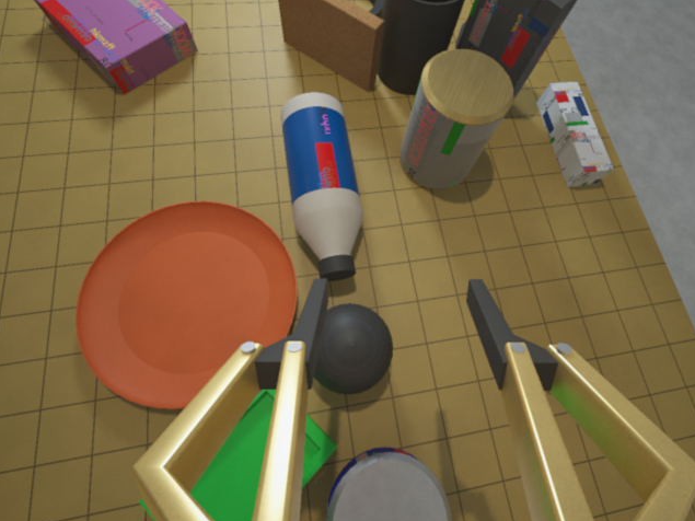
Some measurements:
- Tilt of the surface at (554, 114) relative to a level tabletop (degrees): 90
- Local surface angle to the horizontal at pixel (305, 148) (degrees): 23
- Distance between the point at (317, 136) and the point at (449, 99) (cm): 11.2
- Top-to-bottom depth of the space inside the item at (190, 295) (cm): 1.3
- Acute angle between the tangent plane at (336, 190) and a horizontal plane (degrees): 16
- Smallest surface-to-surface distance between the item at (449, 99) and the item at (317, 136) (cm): 5.2
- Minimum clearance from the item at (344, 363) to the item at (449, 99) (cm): 14.1
